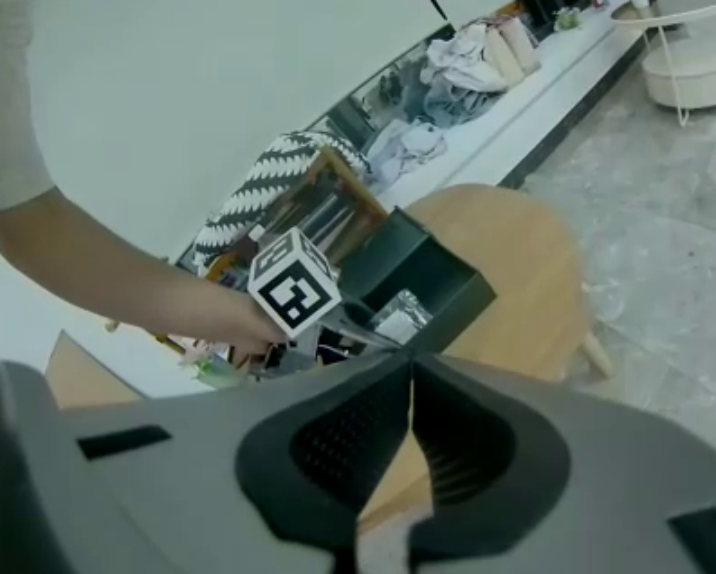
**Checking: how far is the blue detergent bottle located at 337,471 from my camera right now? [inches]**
not visible

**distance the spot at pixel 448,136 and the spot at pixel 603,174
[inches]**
~25.1 in

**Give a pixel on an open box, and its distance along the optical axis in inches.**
430,269, 16.1 in

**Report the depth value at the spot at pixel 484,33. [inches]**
~26.1 in

